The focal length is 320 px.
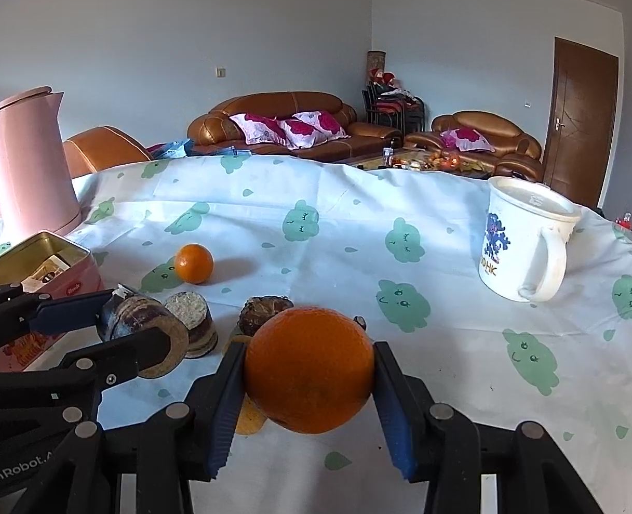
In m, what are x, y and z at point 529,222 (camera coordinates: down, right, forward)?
(-0.030, 0.176, 0.219)

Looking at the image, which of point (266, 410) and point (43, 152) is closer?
point (266, 410)

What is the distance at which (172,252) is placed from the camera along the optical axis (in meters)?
0.323

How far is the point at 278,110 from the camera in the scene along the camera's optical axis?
9.192ft

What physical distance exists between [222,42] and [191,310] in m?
3.095

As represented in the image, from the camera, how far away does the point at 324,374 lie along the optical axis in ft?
0.309

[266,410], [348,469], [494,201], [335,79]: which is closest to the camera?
[266,410]

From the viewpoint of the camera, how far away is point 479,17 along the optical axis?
2.799m

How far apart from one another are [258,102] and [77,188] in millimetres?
2601

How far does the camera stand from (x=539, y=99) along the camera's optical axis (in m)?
2.799

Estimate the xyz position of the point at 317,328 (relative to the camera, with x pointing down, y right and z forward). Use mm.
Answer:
(23, 0, 103)

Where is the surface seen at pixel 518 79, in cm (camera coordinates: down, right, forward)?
(-217.9, 248.6, 287.1)

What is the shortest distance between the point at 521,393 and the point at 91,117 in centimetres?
272.9

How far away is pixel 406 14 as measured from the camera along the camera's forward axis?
336.6 cm

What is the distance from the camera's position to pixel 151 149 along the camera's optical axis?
1716mm

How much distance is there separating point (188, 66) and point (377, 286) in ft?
9.380

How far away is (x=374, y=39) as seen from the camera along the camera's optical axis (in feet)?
12.606

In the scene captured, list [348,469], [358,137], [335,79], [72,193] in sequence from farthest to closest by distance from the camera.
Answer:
[335,79], [358,137], [72,193], [348,469]

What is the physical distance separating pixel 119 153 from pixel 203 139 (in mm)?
1300

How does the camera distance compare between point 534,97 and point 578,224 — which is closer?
point 578,224

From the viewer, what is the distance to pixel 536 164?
2.625 metres

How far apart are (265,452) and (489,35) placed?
452.4 centimetres

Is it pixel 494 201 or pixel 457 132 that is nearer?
pixel 494 201
